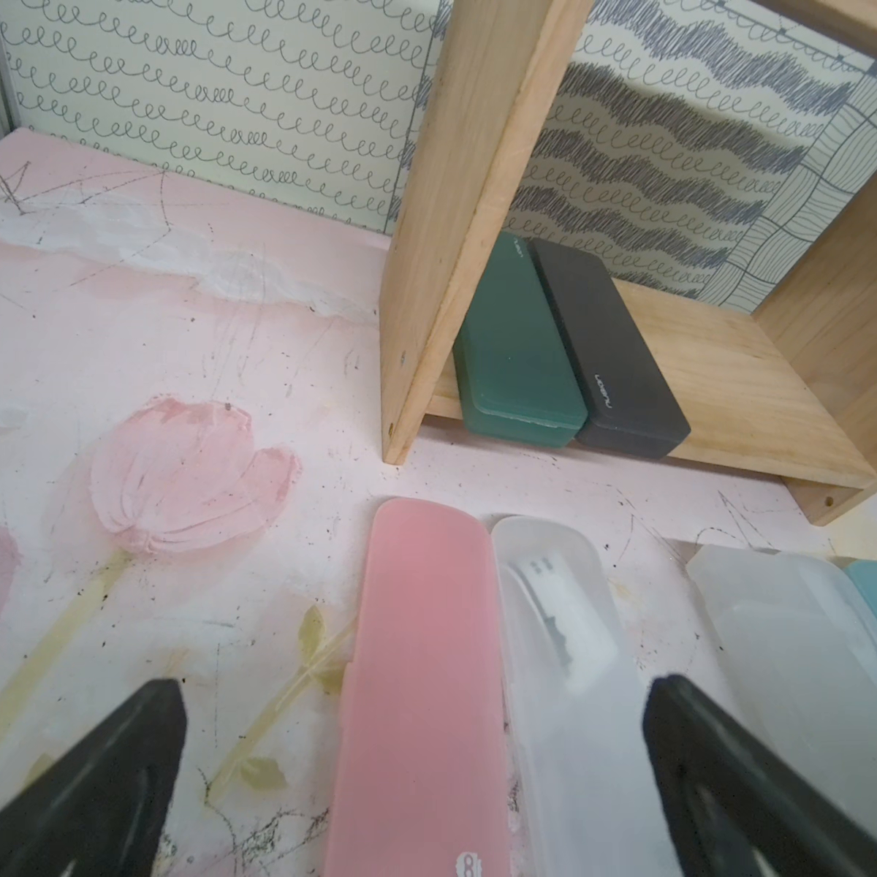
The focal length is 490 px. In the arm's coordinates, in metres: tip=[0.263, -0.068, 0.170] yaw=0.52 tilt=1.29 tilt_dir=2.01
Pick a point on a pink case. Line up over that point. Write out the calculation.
Pink case: at (421, 762)
Spot straight below the gripper: (312, 850)
Error right in the image ≈ 0.041 m
Error up in the image ≈ 0.027 m
Image right, in the arm's axes = (cos(yaw), sin(yaw)) = (cos(0.52), sin(0.52)) = (0.868, 0.497)
Image up, in the arm's axes = (-sin(yaw), cos(yaw)) = (-0.497, 0.868)
Move = error right × image right + error up × image up = 0.041 × (0.868, 0.497) + 0.027 × (-0.497, 0.868) = (0.022, 0.044) m
Target = tip + move = (0.263, -0.068) + (0.022, 0.044) = (0.285, -0.024) m
Distance to move = √(0.022² + 0.044²) = 0.049 m
Lined up to begin with (within 0.02 m)? 0.049 ≥ 0.02, so no
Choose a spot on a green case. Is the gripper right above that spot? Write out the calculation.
Green case: at (519, 391)
Spot straight below the gripper: (312, 850)
Error right in the image ≈ 0.078 m
Error up in the image ≈ 0.181 m
Image right, in the arm's axes = (cos(yaw), sin(yaw)) = (cos(0.52), sin(0.52)) = (0.868, 0.497)
Image up, in the arm's axes = (-sin(yaw), cos(yaw)) = (-0.497, 0.868)
Move = error right × image right + error up × image up = 0.078 × (0.868, 0.497) + 0.181 × (-0.497, 0.868) = (-0.022, 0.196) m
Target = tip + move = (0.263, -0.068) + (-0.022, 0.196) = (0.241, 0.128) m
Distance to move = √((-0.022)² + 0.196²) = 0.197 m
Lined up (within 0.02 m)? 0.197 ≥ 0.02, so no
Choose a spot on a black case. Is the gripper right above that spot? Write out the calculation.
Black case: at (636, 422)
Spot straight below the gripper: (312, 850)
Error right in the image ≈ 0.153 m
Error up in the image ≈ 0.179 m
Image right, in the arm's axes = (cos(yaw), sin(yaw)) = (cos(0.52), sin(0.52)) = (0.868, 0.497)
Image up, in the arm's axes = (-sin(yaw), cos(yaw)) = (-0.497, 0.868)
Move = error right × image right + error up × image up = 0.153 × (0.868, 0.497) + 0.179 × (-0.497, 0.868) = (0.044, 0.231) m
Target = tip + move = (0.263, -0.068) + (0.044, 0.231) = (0.307, 0.163) m
Distance to move = √(0.044² + 0.231²) = 0.235 m
Lined up (within 0.02 m)? 0.235 ≥ 0.02, so no
